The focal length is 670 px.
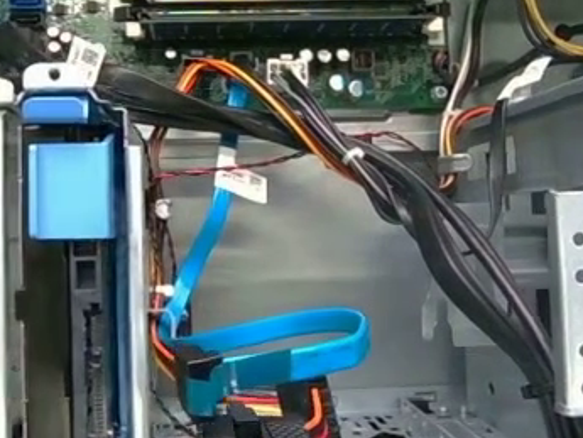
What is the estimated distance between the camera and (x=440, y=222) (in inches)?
9.79

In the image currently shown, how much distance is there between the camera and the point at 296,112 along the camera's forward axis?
277 mm

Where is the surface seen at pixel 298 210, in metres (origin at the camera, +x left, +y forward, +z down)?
(-0.003, 0.349, -0.005)

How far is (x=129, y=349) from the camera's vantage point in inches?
7.40

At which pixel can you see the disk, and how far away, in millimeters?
[83,350], 181 millimeters

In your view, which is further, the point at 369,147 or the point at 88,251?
the point at 369,147

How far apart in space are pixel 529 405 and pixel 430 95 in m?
0.149

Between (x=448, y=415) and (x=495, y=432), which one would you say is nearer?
(x=495, y=432)

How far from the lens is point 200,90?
0.295 metres

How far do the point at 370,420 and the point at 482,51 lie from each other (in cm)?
19.2

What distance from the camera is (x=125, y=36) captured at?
0.314m

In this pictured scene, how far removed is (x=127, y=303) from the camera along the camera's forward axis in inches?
7.42

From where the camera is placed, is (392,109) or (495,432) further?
(392,109)

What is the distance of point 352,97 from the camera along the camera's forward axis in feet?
1.082

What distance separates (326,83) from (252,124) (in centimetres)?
7.4

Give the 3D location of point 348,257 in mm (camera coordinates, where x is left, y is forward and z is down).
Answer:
(-29, 352, 20)

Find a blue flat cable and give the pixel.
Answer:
(259, 350)

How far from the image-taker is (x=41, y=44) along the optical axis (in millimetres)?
299

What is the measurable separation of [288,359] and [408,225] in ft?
0.291
